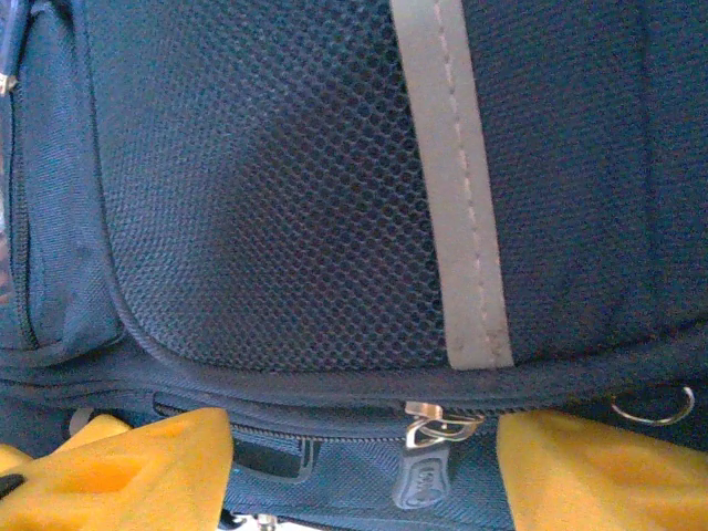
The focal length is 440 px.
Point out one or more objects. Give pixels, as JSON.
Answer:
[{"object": "mesh panel", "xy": [276, 189]}, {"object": "small metal ring", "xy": [653, 408]}]

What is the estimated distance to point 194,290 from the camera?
0.309ft

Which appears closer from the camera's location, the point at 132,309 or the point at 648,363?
the point at 648,363

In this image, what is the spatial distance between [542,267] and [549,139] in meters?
0.020

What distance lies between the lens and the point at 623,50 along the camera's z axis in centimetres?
6.5

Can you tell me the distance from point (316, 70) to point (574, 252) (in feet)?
0.173

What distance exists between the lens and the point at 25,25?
0.410 ft

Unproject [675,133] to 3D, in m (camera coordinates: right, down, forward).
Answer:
(0.049, -0.021, 0.066)

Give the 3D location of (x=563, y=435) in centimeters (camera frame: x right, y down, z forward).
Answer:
(3.6, 2.8, 7.4)

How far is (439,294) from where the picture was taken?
0.075 metres

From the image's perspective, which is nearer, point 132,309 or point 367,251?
point 367,251

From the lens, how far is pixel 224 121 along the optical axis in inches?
3.31

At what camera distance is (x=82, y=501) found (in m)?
0.059

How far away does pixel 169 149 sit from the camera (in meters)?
0.092

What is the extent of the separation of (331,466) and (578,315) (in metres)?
0.076

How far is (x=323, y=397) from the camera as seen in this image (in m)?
0.082

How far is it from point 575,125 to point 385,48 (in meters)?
0.033

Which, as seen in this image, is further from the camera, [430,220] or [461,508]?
[461,508]
